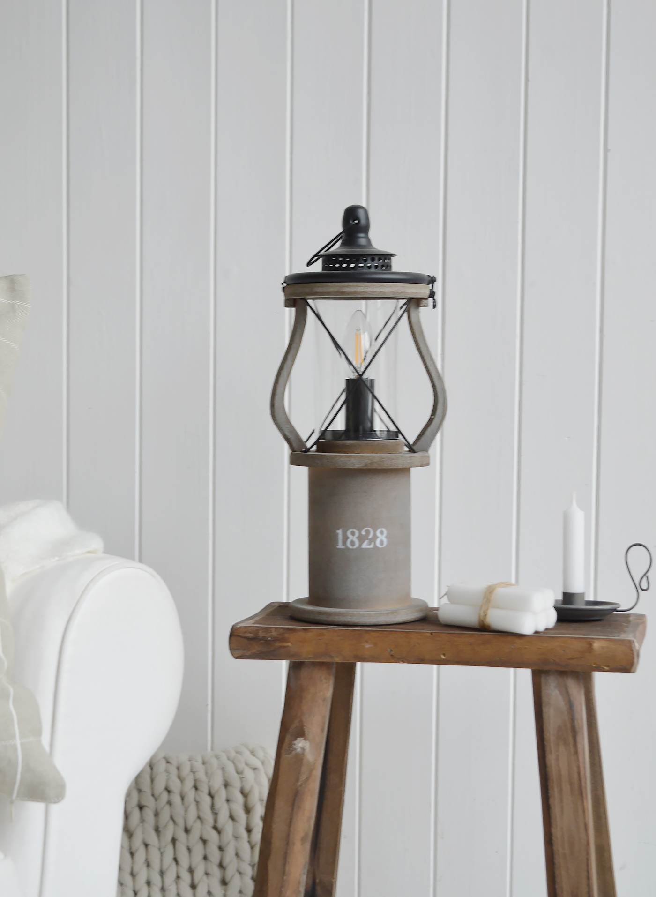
the white taper candle at (573, 548) distance from the black metal lantern cap at (354, 257)	0.39 m
lens-to-white taper candle at (573, 548) distance	1.43 m
range the lantern lamp at (357, 428) to the stool tabletop at (442, 641)	0.25 m
3D distance between the bundle of white candle at (500, 608) and the point at (505, 279)	0.53 m
